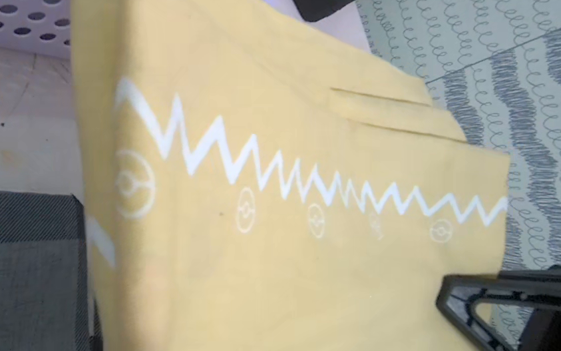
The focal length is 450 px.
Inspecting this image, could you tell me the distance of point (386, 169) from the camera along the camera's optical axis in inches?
8.14

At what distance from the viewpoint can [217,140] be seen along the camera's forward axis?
0.11 m

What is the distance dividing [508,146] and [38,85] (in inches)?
24.01

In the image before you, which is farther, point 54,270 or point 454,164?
point 454,164

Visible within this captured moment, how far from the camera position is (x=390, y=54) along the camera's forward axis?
74.0cm

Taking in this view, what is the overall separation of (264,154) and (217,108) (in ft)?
0.09

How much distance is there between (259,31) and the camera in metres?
0.16

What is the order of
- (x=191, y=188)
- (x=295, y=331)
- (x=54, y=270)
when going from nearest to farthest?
(x=191, y=188), (x=295, y=331), (x=54, y=270)

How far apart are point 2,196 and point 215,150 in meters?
0.13

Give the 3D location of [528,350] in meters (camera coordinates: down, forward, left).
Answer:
(0.082, 0.272, -0.116)

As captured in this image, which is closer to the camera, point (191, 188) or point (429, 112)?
point (191, 188)

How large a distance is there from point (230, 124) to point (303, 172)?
4.4 centimetres

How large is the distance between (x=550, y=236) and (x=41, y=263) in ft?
2.10

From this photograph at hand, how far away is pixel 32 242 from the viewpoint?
0.19m

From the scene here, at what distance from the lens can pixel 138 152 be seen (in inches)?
2.93

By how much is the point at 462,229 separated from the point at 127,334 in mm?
204

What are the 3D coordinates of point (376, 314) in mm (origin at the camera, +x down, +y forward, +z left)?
(52, 201, -35)

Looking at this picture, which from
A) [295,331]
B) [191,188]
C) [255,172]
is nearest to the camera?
[191,188]

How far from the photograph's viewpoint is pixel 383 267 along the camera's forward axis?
0.674ft

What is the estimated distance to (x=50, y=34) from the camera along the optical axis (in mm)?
208

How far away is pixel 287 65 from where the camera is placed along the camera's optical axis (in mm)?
174

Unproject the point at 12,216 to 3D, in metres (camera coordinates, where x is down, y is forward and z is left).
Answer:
(0.018, 0.182, 0.122)

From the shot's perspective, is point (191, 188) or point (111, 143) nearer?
point (111, 143)
